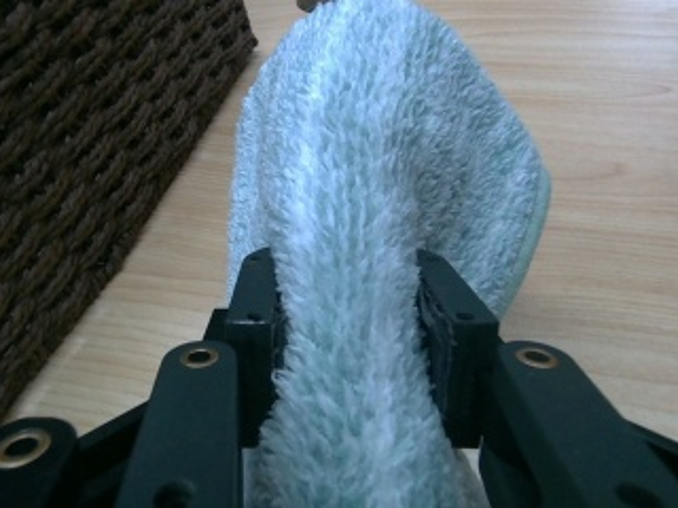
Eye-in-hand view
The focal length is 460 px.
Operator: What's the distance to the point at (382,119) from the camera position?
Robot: 9cm
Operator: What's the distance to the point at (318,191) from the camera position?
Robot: 8cm
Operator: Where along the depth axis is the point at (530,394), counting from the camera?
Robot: 6cm
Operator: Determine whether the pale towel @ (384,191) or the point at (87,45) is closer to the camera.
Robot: The pale towel @ (384,191)
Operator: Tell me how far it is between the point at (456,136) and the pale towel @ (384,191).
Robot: 3cm
